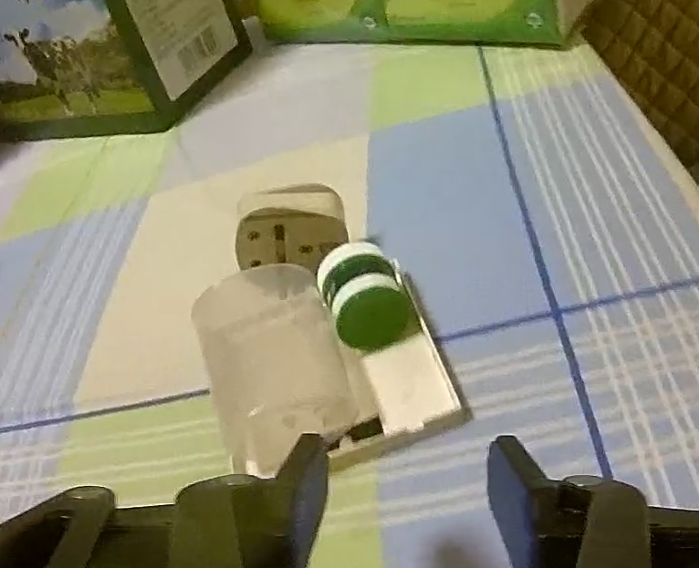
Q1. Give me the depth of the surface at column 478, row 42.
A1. 44.9 centimetres

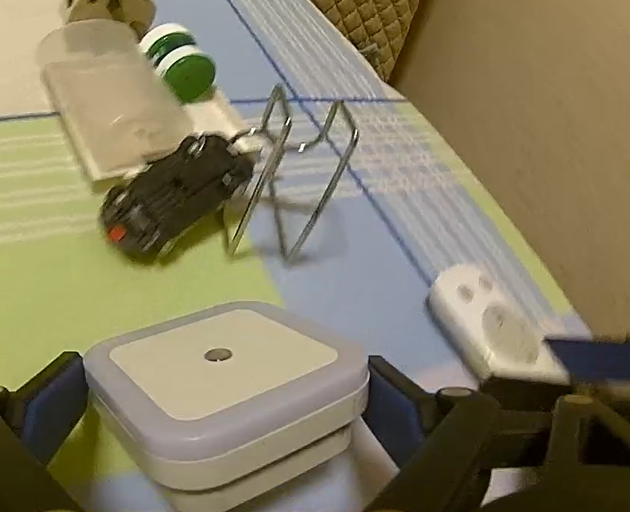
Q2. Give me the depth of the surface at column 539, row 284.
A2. 29.4 centimetres

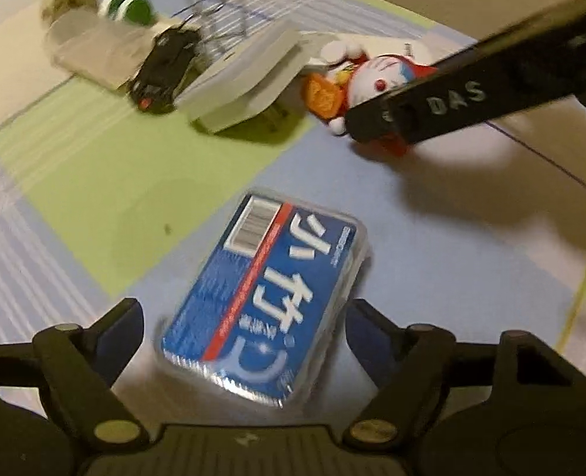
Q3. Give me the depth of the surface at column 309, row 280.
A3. 14.9 centimetres

